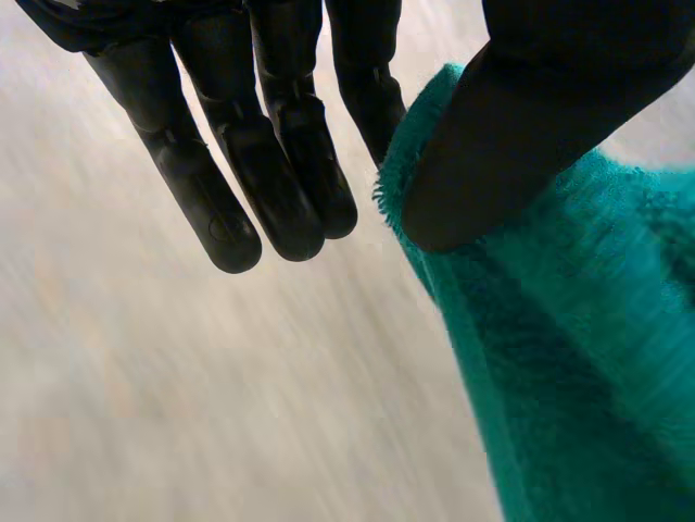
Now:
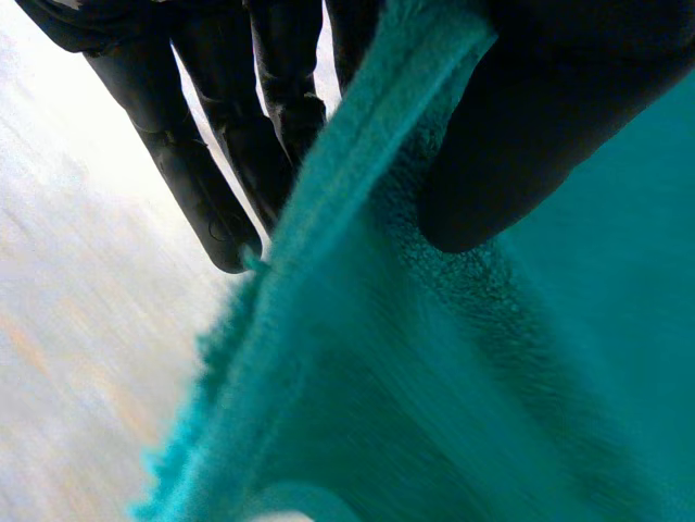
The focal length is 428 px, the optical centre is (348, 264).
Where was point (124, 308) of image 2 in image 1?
[142, 281]
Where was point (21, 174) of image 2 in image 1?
[98, 126]
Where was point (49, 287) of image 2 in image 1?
[84, 239]
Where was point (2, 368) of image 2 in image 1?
[18, 299]
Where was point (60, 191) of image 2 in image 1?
[126, 153]
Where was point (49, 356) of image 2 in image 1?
[61, 303]
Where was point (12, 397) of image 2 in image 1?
[16, 329]
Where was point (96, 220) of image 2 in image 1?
[147, 190]
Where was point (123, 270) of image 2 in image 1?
[154, 245]
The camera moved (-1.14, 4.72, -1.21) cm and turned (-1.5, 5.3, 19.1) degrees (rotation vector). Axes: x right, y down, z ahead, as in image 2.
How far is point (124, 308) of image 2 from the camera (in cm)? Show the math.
In image 1: (142, 281)
Lens distortion: small
Without the rotation = (142, 281) rotated by (1.5, -5.3, -19.1) degrees = (108, 347)
Shift in y = 347 - 308 = 39 px
Pixels from centre = 347 - 264 = 83 px
Depth = (focal length * move down - pixels from centre * move ahead) / shift = (428 * 4.72 - 83 * (-1.21)) / 39 = (2020.16 - (-100.43)) / 39 = 2120.59 / 39 = 54.4 cm
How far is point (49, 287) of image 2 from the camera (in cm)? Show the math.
In image 1: (84, 239)
Lens distortion: small
Without the rotation = (84, 239) rotated by (1.5, -5.3, -19.1) degrees = (32, 326)
Shift in y = 326 - 287 = 39 px
Pixels from centre = 326 - 264 = 62 px
Depth = (focal length * move down - pixels from centre * move ahead) / shift = (428 * 4.72 - 62 * (-1.21)) / 39 = (2020.16 - (-75.02)) / 39 = 2095.18 / 39 = 53.7 cm
